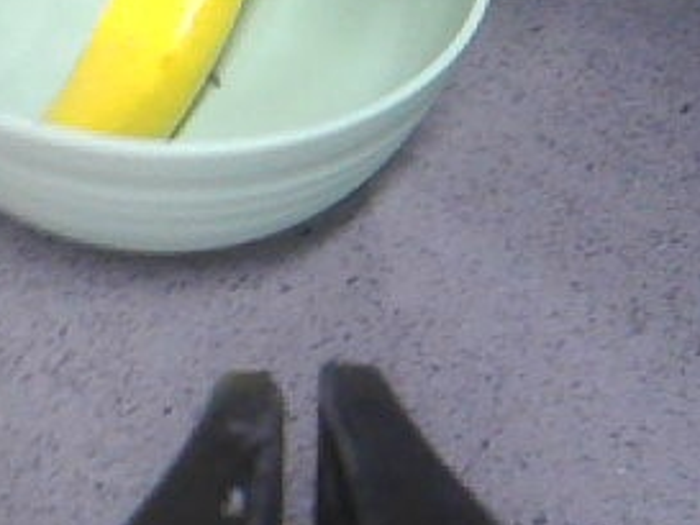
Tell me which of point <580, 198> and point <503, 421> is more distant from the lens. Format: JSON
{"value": "point <580, 198>"}
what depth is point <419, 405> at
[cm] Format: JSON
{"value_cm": 38.3}
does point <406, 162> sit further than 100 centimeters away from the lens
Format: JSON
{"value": false}
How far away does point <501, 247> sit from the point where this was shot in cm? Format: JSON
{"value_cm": 42.9}
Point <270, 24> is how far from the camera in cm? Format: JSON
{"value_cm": 44.5}
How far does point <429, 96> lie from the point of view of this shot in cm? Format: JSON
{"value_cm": 34.8}
